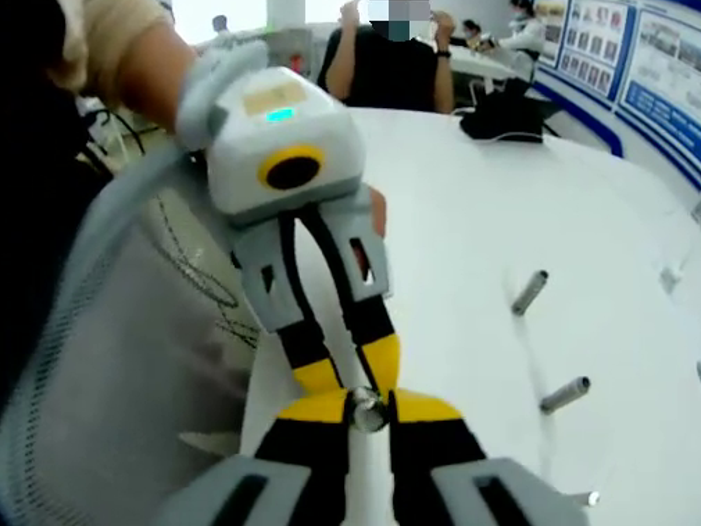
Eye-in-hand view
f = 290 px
How far away from the viewer does the spot at pixel (293,45) sit? Answer in meters. -> 3.33
Camera distance of the spot at pixel (451,331)? Answer in meters. -> 0.25
Could you check which is nearer to the camera, the spot at pixel (512,147) or the spot at pixel (301,57)? -> spot at pixel (512,147)
Where along the depth axis is the spot at pixel (544,167), counting from the camera? Answer in meters. -> 0.47
How far does the spot at pixel (497,29) lie from the point of view of this shot? Answer in meters. -> 2.86
i need the depth for the spot at pixel (549,61)
Answer in meters. -> 2.31
What distance is there between the spot at pixel (301,57) and the spot at pixel (497,29)? Answer in meters. -> 2.99
